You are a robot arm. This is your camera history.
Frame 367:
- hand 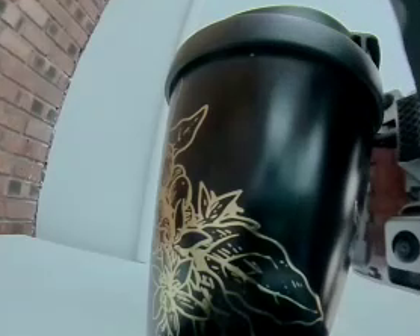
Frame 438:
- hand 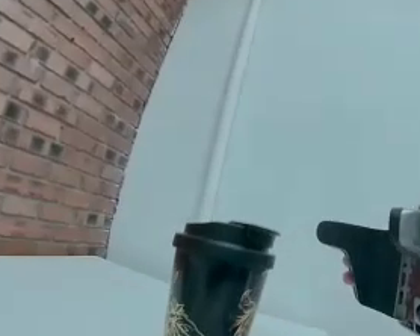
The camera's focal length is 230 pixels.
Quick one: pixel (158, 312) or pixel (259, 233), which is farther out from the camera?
Pixel (158, 312).

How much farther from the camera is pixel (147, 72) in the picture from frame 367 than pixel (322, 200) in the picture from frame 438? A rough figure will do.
4 inches.

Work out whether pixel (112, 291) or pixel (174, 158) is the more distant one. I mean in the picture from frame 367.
Pixel (112, 291).

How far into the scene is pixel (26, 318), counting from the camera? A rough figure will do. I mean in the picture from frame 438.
9 inches.

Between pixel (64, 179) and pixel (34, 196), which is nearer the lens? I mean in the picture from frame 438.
Pixel (34, 196).

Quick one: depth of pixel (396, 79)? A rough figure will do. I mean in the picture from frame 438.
24 inches.

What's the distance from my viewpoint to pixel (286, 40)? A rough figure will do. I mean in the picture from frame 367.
3 inches.

